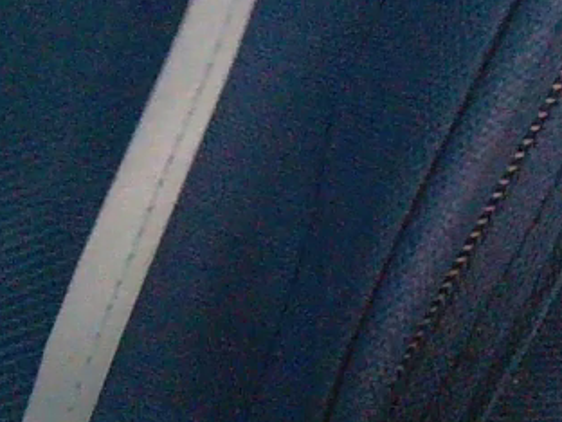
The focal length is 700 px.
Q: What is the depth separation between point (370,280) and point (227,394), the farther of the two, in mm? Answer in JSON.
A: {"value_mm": 39}
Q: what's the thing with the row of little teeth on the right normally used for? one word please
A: fastening
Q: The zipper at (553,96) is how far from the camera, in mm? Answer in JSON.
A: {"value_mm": 78}
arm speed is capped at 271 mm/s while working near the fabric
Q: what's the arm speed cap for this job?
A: 271 mm/s
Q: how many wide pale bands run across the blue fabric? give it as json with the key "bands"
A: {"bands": 1}
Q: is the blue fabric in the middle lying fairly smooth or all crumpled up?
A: it's lying fairly smooth.
